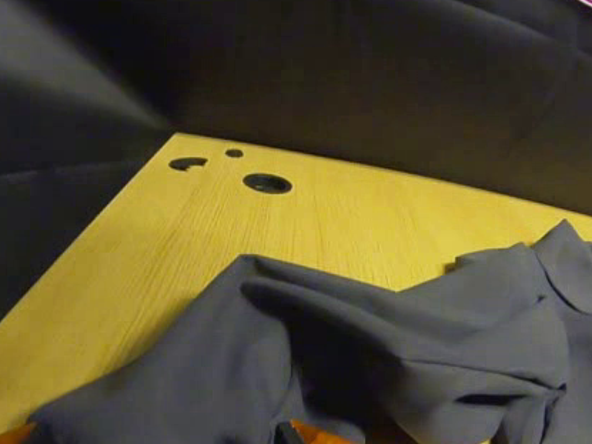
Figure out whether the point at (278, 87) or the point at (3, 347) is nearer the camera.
the point at (3, 347)
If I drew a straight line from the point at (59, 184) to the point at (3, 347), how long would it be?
364 mm
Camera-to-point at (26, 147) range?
467 mm
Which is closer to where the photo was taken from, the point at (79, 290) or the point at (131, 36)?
the point at (79, 290)
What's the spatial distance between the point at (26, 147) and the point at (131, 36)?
199 mm
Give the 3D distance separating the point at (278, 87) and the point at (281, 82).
9 mm
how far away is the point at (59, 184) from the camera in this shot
510 mm
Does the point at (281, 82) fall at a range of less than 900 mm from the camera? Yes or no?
yes
